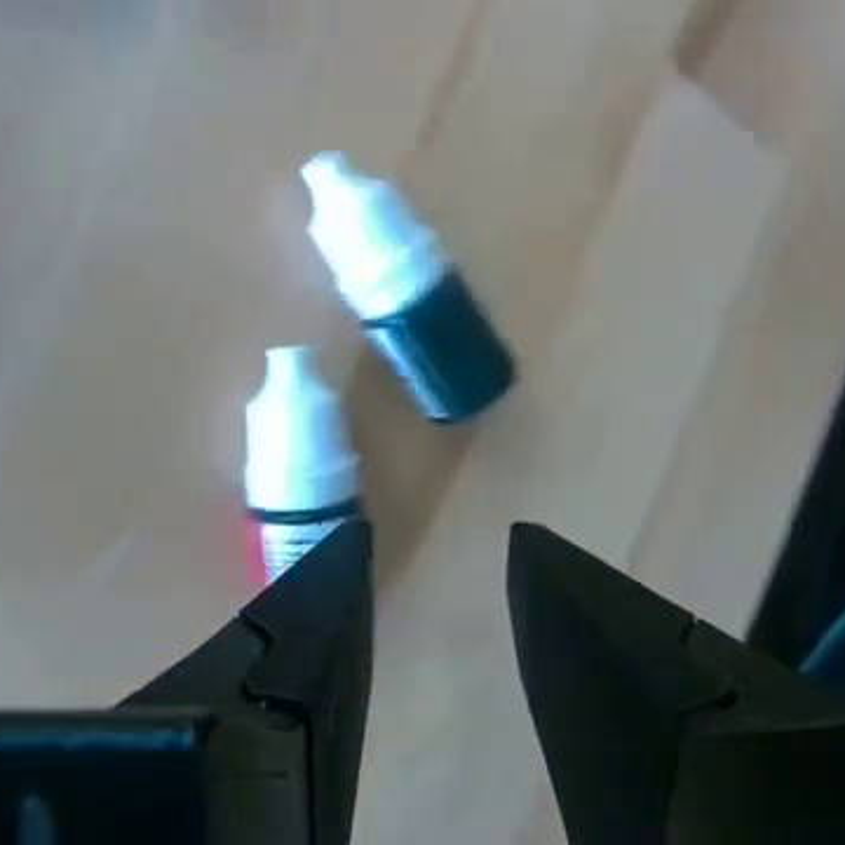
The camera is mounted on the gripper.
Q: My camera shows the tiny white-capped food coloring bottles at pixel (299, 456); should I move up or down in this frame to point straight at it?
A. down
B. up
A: B. up
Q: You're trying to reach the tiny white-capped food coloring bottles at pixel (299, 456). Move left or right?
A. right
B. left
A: B. left
